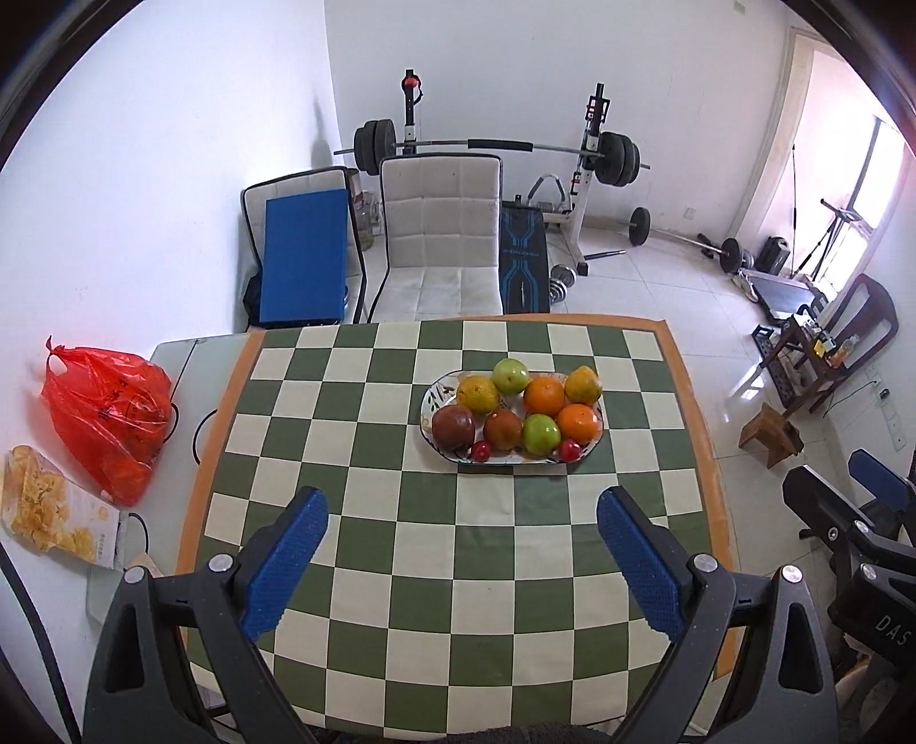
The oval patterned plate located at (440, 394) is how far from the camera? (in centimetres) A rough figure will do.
About 55 cm from the camera.
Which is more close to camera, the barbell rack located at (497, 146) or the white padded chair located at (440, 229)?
The white padded chair is closer.
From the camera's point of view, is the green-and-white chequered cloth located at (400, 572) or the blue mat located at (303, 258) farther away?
The blue mat, by depth.
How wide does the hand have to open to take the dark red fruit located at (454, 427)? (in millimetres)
About 58 mm.
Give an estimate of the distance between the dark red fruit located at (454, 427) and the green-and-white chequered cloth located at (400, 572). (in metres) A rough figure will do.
Approximately 0.21 m.
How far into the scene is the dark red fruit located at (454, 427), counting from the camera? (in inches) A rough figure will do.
Depth: 18 in.
